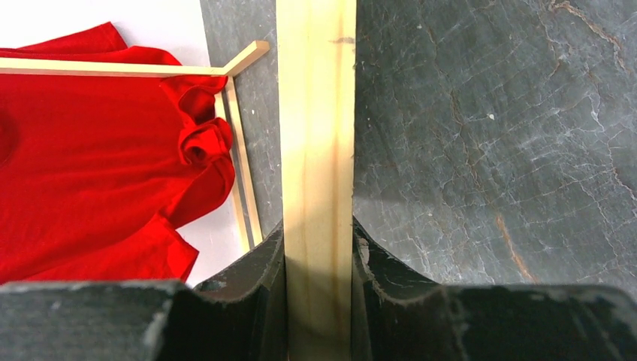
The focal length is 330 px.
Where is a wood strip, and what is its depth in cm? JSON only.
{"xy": [315, 22], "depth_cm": 8.4}
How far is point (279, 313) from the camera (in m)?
0.09
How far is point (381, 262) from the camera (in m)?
0.09
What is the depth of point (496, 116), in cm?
25.3
